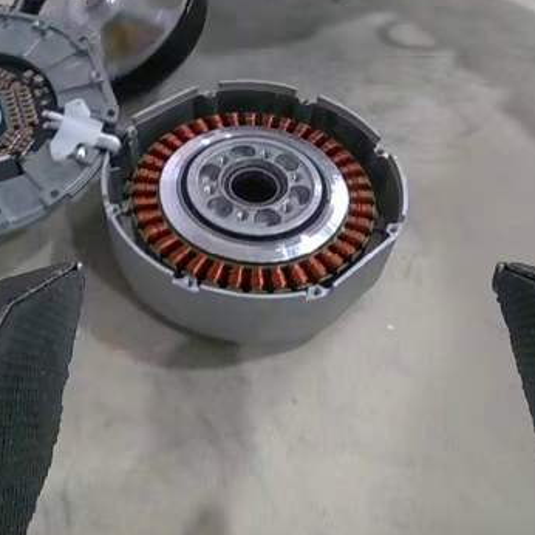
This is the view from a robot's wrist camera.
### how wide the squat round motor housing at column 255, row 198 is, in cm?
9.1

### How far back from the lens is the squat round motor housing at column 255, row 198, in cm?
19.8

